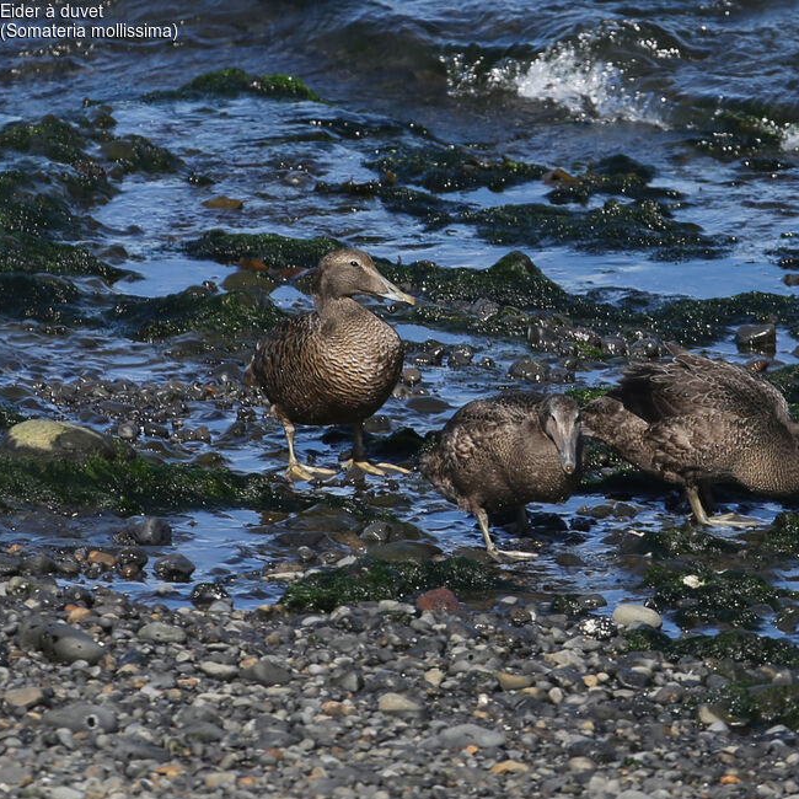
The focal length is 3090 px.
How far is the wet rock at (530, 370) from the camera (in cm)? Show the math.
Edges: (508, 368), (547, 377)
Physical size ≈ 28.9 cm
Size in the image = sqrt((547 - 508)^2 + (377 - 368)^2) = 40 px
Depth = focal length * physical size / size in the image = 3090 * 28.9 / 40 = 2232.5 cm
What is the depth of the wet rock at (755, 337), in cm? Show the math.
Edges: (734, 339), (776, 339)
Physical size ≈ 32.4 cm
Size in the image = 776 - 734 = 42 px
Depth = focal length * physical size / size in the image = 3090 * 32.4 / 42 = 2383.7 cm
